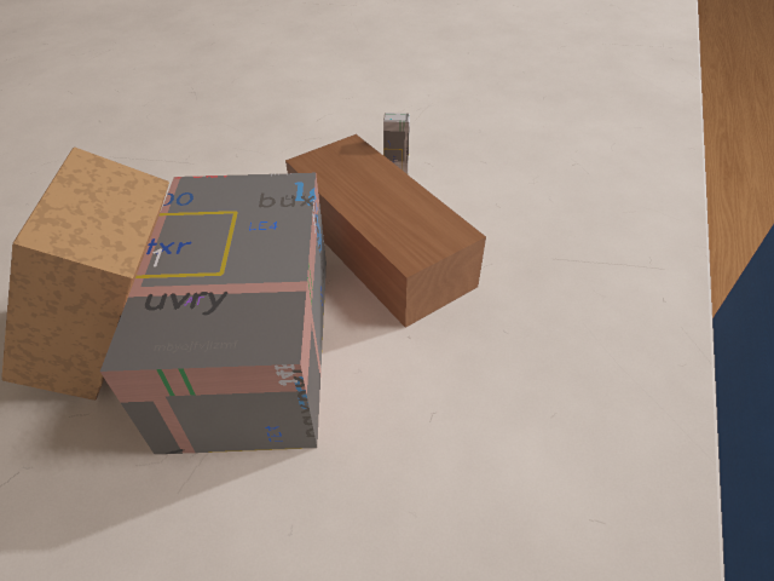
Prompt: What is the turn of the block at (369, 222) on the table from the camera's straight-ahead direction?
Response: 35°

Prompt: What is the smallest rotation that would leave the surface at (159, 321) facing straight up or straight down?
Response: 0°

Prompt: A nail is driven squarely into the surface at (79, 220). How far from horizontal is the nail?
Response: 61°

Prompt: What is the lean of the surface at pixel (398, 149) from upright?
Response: 0°

